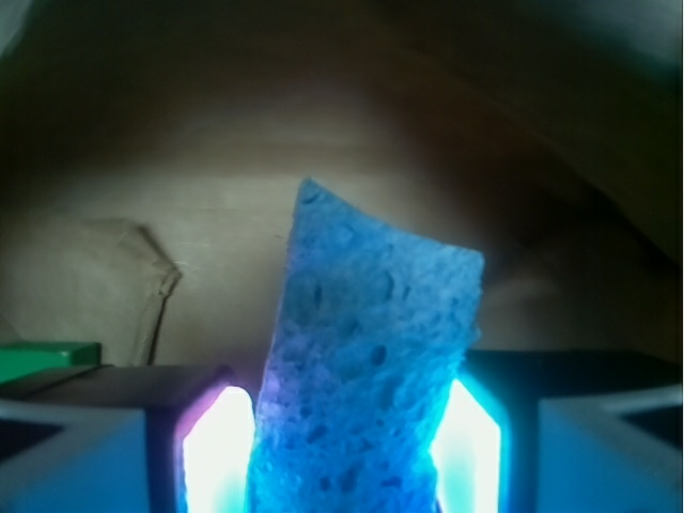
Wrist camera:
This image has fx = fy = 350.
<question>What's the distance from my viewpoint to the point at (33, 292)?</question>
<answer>roughly 10.2 cm</answer>
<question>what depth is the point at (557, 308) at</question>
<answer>roughly 11.7 cm</answer>
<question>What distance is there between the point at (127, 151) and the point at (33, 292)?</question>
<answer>roughly 5.2 cm</answer>
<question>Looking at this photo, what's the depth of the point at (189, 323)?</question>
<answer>roughly 10.8 cm</answer>
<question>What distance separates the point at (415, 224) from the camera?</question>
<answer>roughly 11.6 cm</answer>
